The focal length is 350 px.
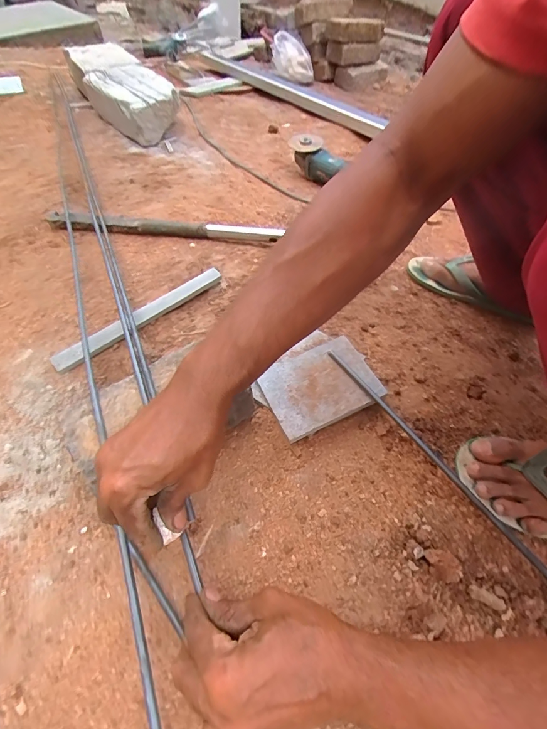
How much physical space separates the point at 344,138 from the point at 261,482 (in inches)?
43.08

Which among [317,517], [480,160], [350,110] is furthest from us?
[350,110]

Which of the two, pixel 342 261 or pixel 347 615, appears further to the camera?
pixel 347 615

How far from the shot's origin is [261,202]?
86.5 centimetres

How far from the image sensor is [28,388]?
1.701ft

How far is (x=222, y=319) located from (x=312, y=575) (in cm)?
28.6

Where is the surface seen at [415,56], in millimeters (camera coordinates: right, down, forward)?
(828, -1797, 2067)

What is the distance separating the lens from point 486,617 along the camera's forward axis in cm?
34.8

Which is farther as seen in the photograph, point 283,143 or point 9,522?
point 283,143

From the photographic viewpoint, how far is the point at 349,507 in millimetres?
425

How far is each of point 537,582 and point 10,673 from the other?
1.705 ft

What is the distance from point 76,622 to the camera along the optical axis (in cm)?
34.9

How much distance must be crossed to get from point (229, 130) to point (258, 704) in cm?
133.6

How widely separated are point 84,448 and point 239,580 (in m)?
0.217

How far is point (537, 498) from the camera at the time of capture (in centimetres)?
38.4

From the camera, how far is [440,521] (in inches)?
16.16

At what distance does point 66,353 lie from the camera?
1.759 ft

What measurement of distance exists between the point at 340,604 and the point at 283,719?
0.482 ft

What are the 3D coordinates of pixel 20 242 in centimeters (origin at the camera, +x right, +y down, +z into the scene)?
(-50.6, -24.4, 71.0)

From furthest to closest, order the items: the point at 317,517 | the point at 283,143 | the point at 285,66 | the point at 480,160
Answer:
the point at 285,66, the point at 283,143, the point at 317,517, the point at 480,160

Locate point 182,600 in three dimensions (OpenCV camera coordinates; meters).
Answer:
(-0.093, 0.240, 0.361)

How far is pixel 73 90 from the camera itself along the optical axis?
135.3 cm

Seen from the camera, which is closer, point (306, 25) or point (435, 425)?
point (435, 425)
